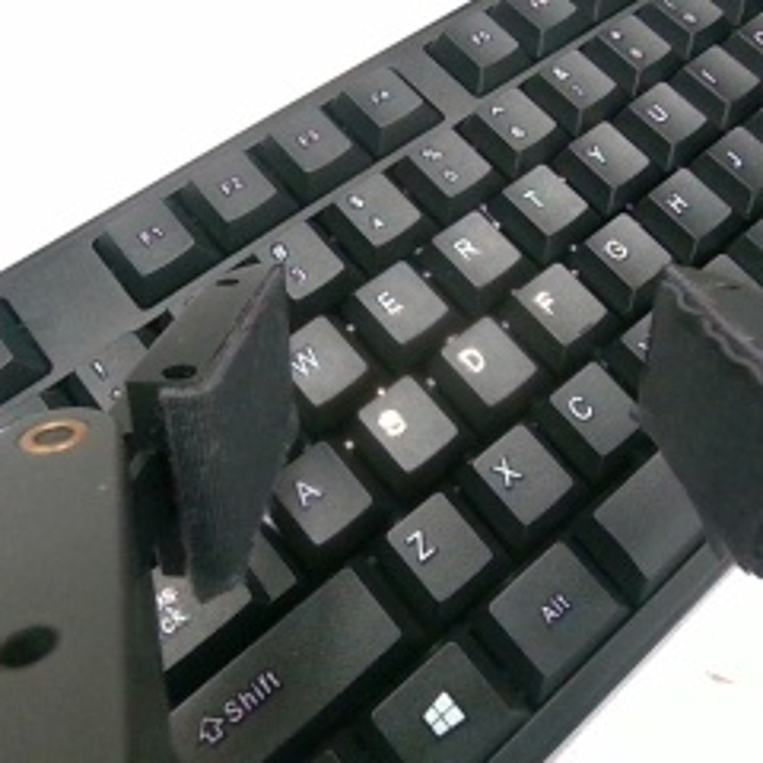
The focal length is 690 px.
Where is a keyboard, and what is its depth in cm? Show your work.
Pixel: (570, 144)
Edges: (385, 55), (699, 593)
Span in the image = sqrt((699 - 385)**2 + (593 - 55)**2) = 623 px
Actual span ~ 12.9 cm
Distance = focal length * actual span / span in the image = 690 * 12.9 / 623 = 14.3 cm
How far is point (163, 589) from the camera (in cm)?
10.7
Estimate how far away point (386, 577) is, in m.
0.113
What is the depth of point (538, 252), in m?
0.137
